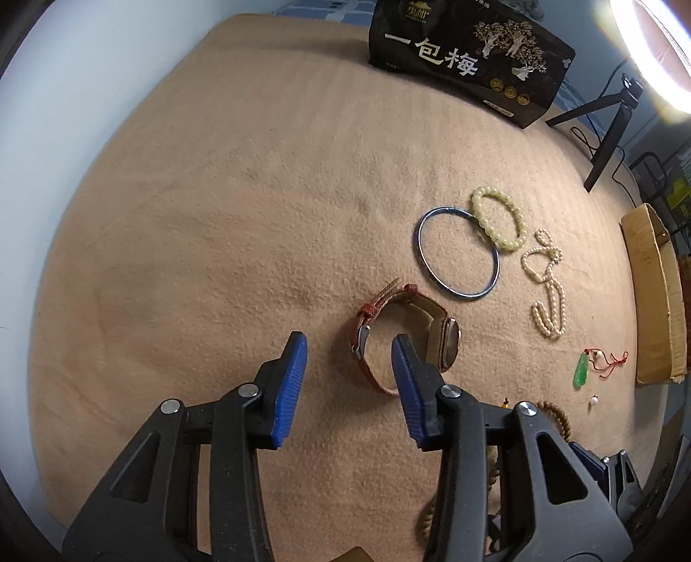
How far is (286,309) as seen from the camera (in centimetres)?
14.8

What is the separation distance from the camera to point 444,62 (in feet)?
0.716

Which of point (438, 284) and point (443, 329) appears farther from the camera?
point (438, 284)

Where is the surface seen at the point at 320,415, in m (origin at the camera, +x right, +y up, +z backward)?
(-0.014, -0.079, -0.131)

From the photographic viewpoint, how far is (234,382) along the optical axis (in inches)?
5.13

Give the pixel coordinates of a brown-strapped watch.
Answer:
[406, 333]

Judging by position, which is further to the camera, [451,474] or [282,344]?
[282,344]

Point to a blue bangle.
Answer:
[469, 295]

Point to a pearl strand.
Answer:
(554,301)

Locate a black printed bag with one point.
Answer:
(471, 56)

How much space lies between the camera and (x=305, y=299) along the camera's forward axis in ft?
0.496

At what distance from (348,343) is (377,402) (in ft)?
0.127

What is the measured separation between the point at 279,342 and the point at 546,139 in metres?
0.416

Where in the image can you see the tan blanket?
(216, 216)

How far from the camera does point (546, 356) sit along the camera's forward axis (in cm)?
15.7

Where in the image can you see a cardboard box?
(657,294)

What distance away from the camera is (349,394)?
0.137 m

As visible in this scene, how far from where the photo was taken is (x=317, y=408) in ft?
0.434

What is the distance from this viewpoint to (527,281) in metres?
0.176

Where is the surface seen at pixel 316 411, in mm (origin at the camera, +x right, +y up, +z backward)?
(-17, -76, -132)

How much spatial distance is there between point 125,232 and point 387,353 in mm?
202

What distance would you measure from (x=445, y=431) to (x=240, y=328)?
11.9 cm

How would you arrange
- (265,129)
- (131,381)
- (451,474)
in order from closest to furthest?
(451,474) < (131,381) < (265,129)
